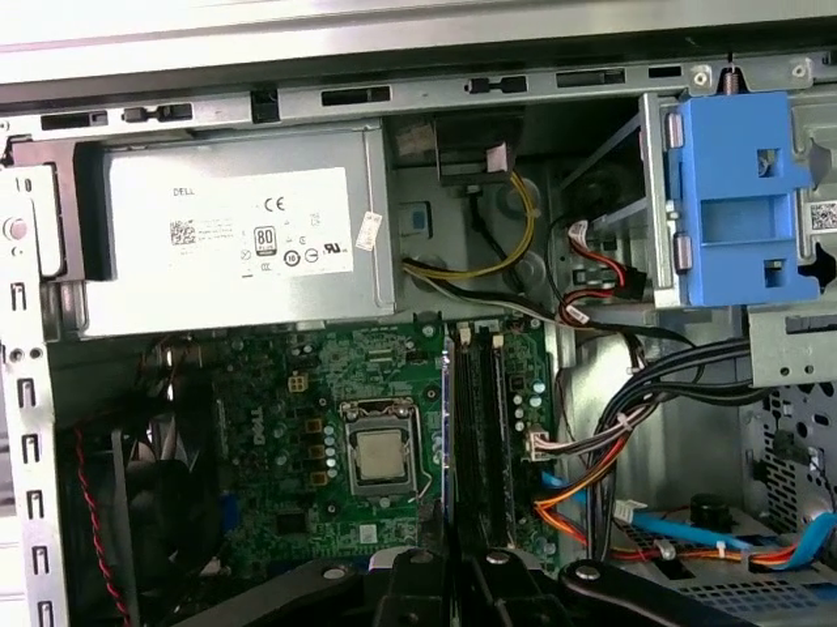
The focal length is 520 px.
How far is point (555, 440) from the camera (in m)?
0.365
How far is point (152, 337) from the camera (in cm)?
27.8
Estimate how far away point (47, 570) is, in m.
0.202
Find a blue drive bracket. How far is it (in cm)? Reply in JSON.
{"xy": [736, 179], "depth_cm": 19.7}
